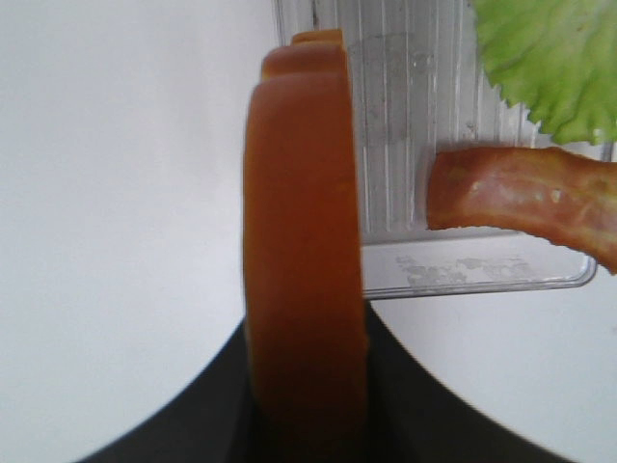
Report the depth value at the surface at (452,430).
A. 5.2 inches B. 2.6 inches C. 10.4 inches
B
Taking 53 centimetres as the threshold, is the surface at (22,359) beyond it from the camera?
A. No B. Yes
A
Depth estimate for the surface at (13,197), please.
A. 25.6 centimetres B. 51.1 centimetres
A
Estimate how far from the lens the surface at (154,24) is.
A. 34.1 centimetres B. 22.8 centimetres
B
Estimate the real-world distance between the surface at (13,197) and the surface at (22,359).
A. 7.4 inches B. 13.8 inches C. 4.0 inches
C
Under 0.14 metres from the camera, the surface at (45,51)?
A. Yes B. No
B
